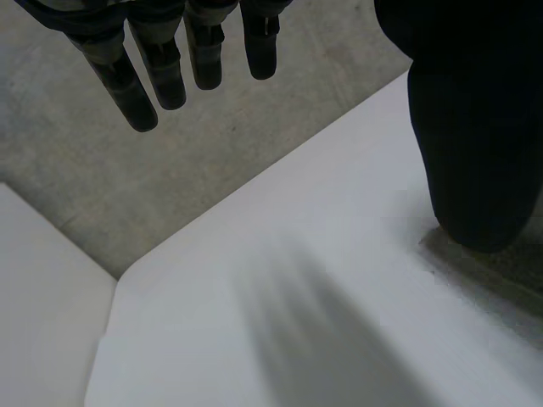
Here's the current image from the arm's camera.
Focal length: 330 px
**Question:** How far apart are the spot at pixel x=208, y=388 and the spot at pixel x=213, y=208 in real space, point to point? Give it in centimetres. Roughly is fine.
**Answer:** 38 centimetres

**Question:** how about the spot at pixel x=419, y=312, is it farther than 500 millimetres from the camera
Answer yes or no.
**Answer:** no

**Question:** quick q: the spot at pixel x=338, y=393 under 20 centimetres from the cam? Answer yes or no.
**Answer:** no

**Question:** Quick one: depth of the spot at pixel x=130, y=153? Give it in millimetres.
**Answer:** 577 millimetres

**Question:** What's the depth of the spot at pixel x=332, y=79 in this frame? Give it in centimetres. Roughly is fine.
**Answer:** 62 centimetres

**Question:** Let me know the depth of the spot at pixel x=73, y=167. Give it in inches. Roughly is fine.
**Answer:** 22 inches

